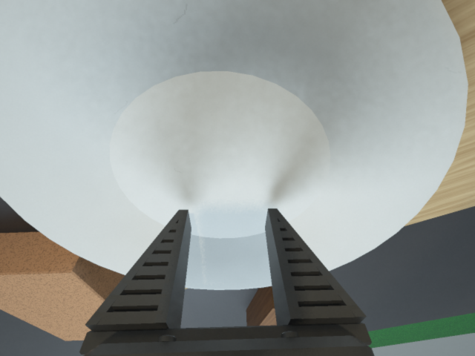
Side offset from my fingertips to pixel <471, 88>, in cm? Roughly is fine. right 9
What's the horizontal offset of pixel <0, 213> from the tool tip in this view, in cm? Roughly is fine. left 13
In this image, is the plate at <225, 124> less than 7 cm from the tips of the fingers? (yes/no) yes
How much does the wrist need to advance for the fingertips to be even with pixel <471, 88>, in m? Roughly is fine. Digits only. 0.01
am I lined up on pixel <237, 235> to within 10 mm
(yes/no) no
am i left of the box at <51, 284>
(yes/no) no
